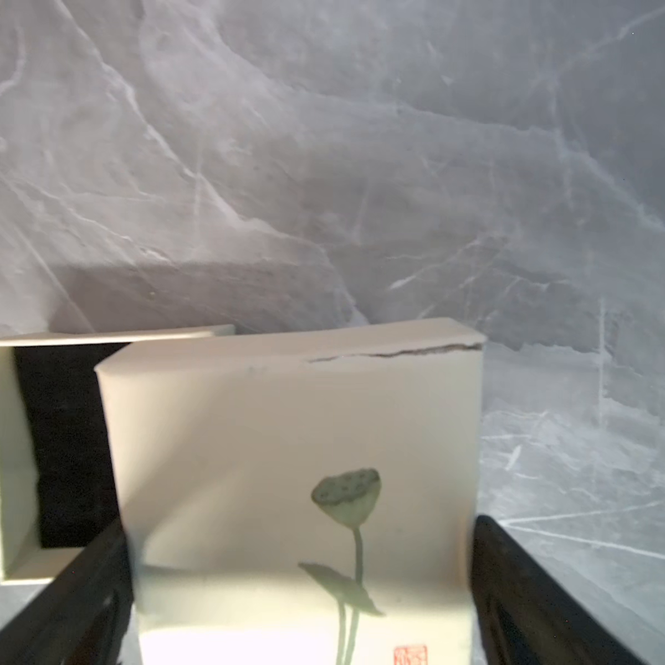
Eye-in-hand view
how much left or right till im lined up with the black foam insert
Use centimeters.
left by 10.1
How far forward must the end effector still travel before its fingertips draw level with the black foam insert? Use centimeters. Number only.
6.3
